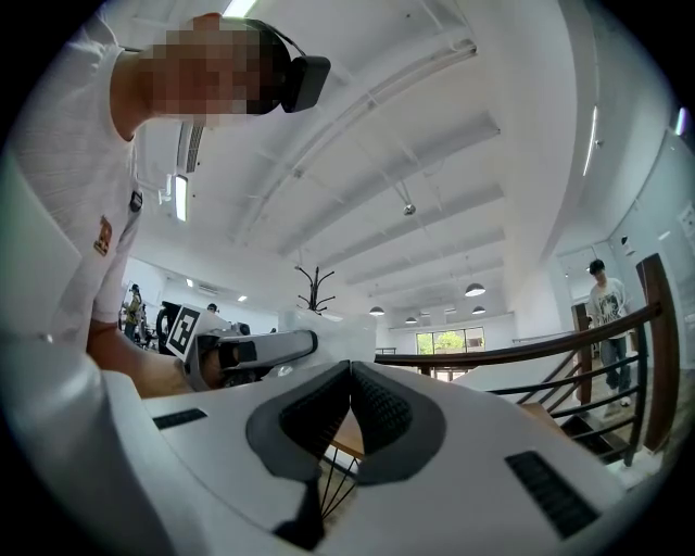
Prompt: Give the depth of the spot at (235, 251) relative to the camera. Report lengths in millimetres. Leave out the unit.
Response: 4544

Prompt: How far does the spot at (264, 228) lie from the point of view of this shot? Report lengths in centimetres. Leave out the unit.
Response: 403

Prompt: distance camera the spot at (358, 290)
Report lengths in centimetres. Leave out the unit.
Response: 710

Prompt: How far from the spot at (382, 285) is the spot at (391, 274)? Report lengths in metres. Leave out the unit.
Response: 0.92

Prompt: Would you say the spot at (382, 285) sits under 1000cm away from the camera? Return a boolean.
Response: true

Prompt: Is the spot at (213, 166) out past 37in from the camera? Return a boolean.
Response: true

